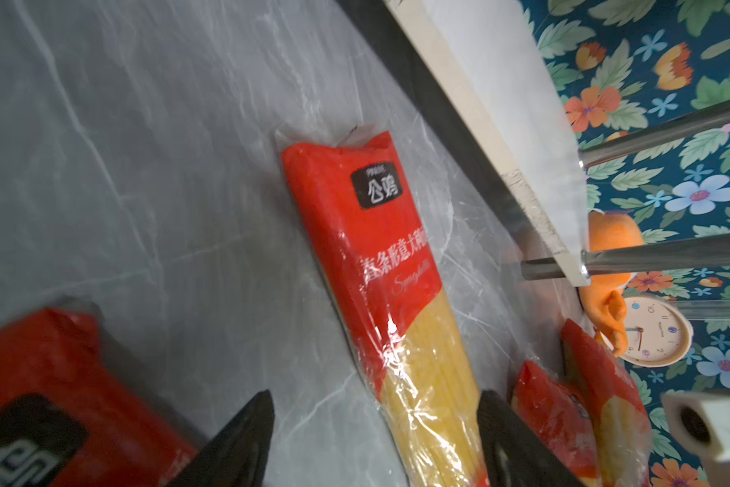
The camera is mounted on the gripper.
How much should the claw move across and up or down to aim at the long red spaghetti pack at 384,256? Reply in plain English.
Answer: To point right at the long red spaghetti pack at 384,256, I need to shift 0.5 centimetres right and 1.6 centimetres up.
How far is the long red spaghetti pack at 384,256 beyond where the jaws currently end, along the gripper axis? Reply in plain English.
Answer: Counting only the direction the gripper points, the long red spaghetti pack at 384,256 is ahead of the jaw tips by 7.4 centimetres.
